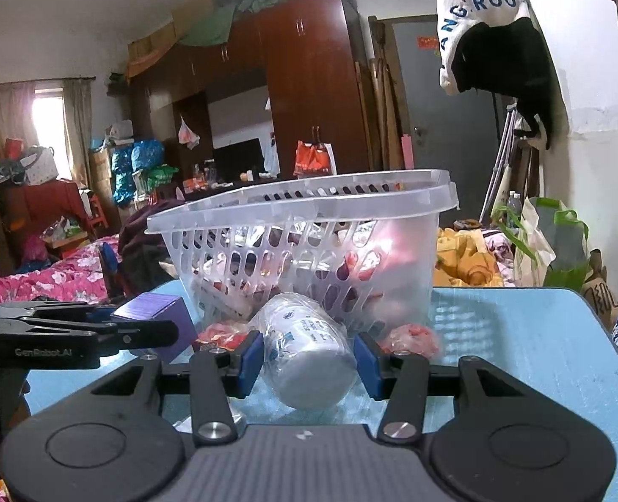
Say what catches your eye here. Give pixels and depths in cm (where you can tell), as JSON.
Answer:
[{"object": "red packet", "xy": [221, 336], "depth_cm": 25.4}, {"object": "purple box", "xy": [155, 313]}, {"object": "clear plastic bottle", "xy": [308, 353]}, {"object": "basket", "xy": [304, 197]}]

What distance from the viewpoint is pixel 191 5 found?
7.960 feet

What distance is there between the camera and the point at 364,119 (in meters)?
2.250

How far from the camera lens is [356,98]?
2.212 m

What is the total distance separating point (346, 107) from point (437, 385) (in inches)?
97.73

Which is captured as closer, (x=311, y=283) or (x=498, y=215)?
(x=311, y=283)

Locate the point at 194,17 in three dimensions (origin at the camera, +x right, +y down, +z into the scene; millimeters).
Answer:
(-1180, -2450, 2460)

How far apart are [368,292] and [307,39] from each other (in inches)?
103.28

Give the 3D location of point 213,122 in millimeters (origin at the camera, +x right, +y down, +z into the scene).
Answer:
(-1067, -1450, 3248)

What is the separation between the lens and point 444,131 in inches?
90.53

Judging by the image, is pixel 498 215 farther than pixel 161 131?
No

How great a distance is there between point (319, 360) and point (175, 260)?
227 mm

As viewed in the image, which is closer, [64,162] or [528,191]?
[528,191]

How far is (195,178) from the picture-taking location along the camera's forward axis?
316.4 centimetres

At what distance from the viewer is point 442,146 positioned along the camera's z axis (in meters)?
2.352

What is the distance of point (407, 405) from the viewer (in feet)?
0.213

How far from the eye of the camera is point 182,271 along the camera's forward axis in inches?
11.79

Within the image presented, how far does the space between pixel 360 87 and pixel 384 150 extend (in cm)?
58.4
